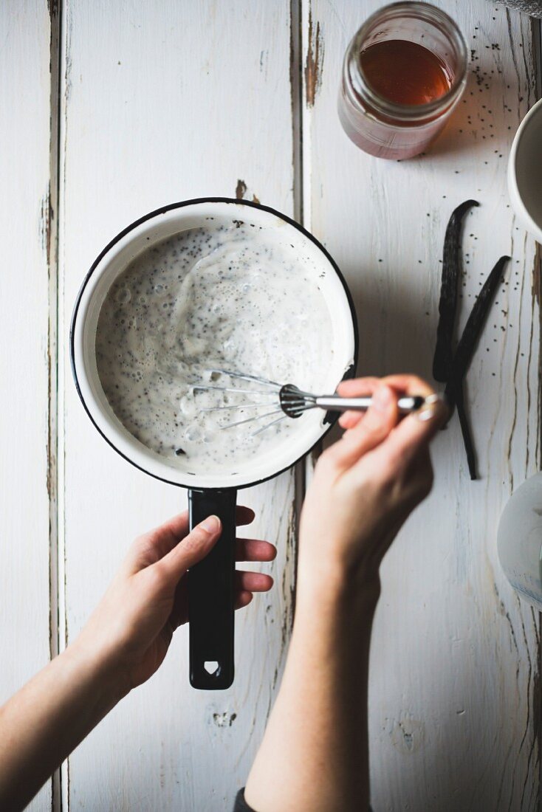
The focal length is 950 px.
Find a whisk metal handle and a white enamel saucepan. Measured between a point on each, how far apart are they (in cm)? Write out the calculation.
Whisk metal handle: at (365, 404), depth: about 49.3 cm
White enamel saucepan: at (176, 469), depth: about 57.1 cm
Gap across the image: about 11.3 cm
Depth gap = 57.1 - 49.3 = 7.8 cm
Straight-line distance = sqrt(gap across the image^2 + depth gap^2) = sqrt(11.3^2 + 7.8^2) = 13.7 cm
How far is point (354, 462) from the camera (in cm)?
48.7
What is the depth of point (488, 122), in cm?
65.0
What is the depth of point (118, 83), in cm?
64.5
